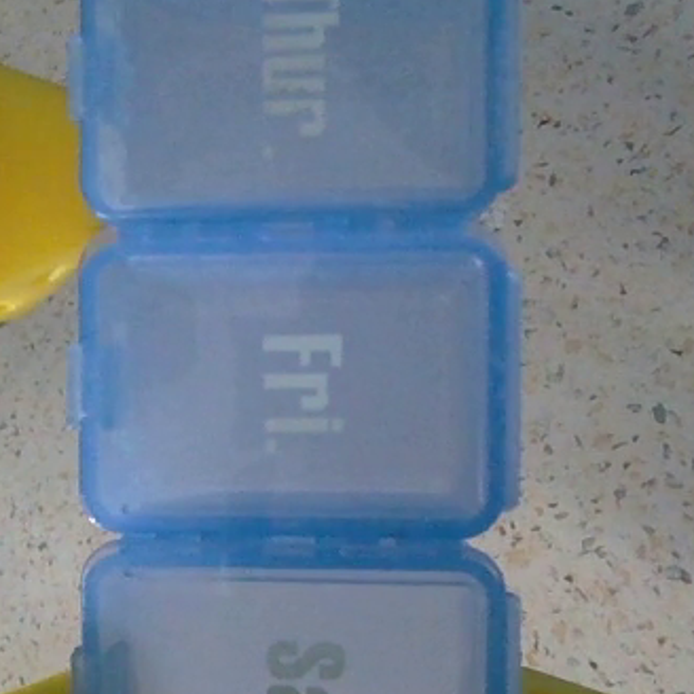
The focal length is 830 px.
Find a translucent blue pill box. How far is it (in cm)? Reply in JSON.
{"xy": [297, 362], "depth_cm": 7.3}
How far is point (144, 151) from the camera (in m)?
0.075
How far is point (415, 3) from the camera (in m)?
0.072
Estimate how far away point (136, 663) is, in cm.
7.5
